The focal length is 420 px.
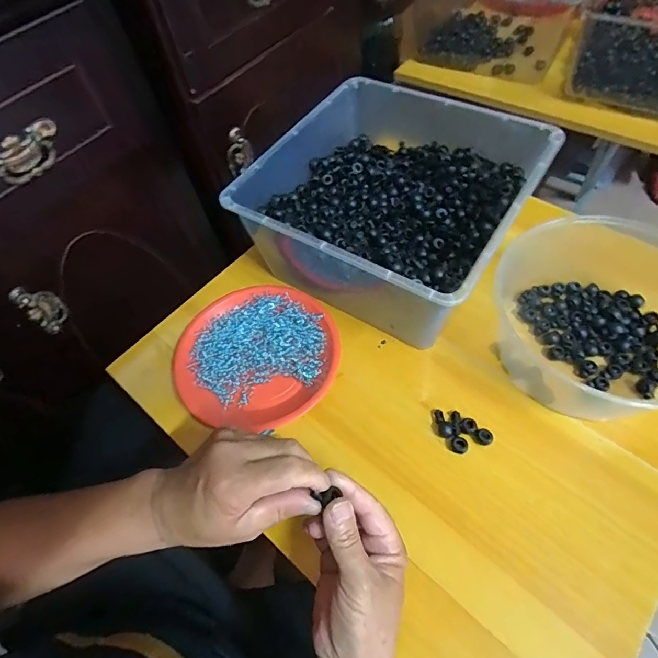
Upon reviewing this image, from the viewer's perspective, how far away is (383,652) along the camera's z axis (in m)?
0.287

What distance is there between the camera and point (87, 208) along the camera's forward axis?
1.738 feet

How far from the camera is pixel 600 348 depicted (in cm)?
48.6

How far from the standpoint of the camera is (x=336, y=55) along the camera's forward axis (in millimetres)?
793

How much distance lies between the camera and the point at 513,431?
1.470 ft

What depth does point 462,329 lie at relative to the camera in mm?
525

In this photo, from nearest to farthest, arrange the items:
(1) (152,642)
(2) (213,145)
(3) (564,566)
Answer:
(1) (152,642) < (3) (564,566) < (2) (213,145)

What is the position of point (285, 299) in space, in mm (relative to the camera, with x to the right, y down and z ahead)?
(-56, -38, 544)

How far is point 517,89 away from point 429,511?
2.715 feet

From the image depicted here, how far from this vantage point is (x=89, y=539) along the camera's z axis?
0.319 metres

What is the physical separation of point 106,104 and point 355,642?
587mm

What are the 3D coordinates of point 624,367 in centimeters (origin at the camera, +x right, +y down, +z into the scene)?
(33.6, 4.4, 47.6)

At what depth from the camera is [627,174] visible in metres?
1.423

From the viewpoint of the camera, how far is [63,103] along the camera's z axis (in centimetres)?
44.8

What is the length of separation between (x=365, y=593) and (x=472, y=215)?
1.445ft

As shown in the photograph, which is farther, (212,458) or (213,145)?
(213,145)

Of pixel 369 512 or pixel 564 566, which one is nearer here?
pixel 369 512

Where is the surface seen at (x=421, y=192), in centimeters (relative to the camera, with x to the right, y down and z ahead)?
(12.9, -19.0, 58.3)

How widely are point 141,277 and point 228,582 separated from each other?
51.7cm

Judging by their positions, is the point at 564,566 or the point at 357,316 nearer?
the point at 564,566

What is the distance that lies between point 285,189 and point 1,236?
33.4 centimetres

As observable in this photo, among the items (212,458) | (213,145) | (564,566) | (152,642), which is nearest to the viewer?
(212,458)

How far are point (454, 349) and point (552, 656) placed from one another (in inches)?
11.85
